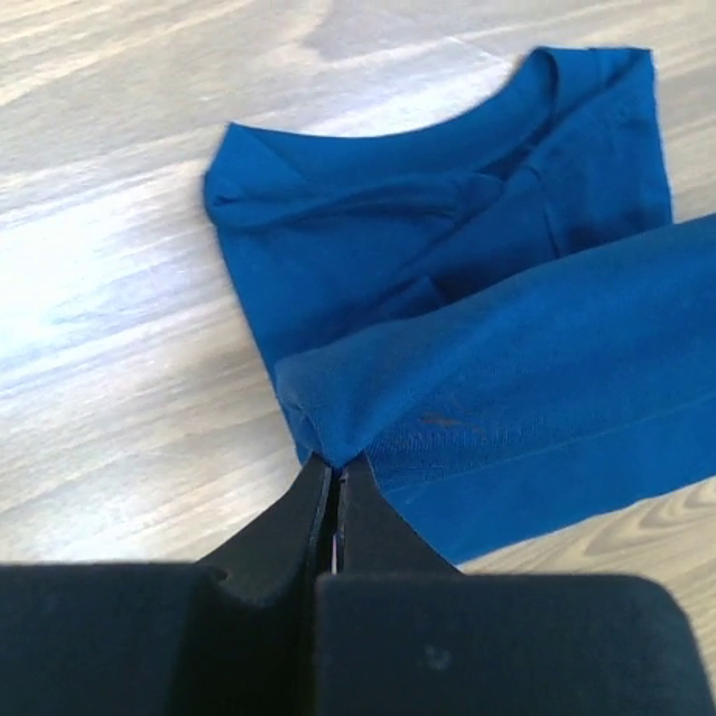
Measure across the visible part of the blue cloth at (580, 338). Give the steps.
Actual size ≈ 21.5 cm
Endpoints: (498, 93), (635, 498)
Apparent size = √((635 - 498)² + (498 - 93)²) = 428 px
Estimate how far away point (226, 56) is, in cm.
24.2
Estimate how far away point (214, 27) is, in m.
0.24
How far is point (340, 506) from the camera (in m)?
0.10
